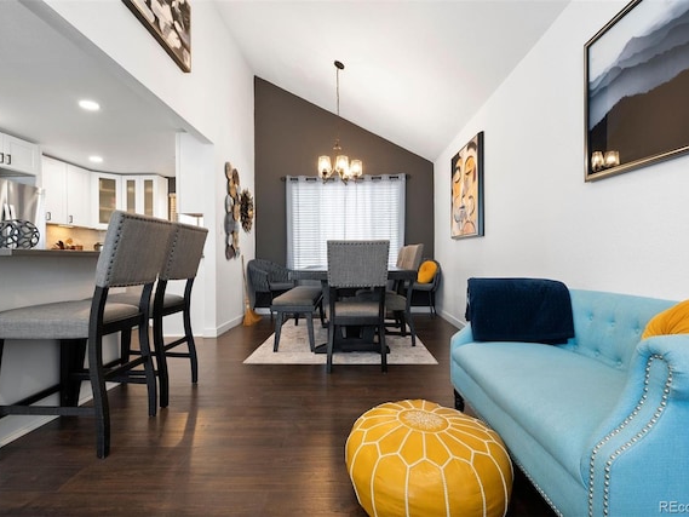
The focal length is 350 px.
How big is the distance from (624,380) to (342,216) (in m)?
4.83

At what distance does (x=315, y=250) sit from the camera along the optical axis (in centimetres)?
582

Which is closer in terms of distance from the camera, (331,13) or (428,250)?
(331,13)

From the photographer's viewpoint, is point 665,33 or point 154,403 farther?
point 154,403

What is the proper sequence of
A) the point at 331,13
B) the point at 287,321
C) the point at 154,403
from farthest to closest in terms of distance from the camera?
the point at 287,321
the point at 331,13
the point at 154,403

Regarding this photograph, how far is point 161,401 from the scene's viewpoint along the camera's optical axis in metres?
2.09

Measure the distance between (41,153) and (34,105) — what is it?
158 cm

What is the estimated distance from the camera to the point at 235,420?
6.22 feet

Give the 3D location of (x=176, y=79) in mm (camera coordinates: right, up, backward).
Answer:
(-1478, 1577, -3143)

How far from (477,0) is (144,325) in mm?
2946

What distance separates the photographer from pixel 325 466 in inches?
57.7

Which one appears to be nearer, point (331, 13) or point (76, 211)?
point (331, 13)

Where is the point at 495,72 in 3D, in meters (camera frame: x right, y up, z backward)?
(1.29, 1.59, -3.00)

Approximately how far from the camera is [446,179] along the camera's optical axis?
16.3ft

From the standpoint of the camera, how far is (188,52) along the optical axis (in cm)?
330

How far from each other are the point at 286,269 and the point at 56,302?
12.2ft

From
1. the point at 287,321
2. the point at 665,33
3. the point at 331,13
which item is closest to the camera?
the point at 665,33

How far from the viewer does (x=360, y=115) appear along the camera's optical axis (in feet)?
17.5

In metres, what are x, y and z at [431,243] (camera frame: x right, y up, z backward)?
(1.44, 0.24, -5.80)

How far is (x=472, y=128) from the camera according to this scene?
388cm

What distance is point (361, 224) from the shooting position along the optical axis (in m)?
5.80

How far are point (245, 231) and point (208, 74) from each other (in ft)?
6.84

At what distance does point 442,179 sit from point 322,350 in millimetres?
3250
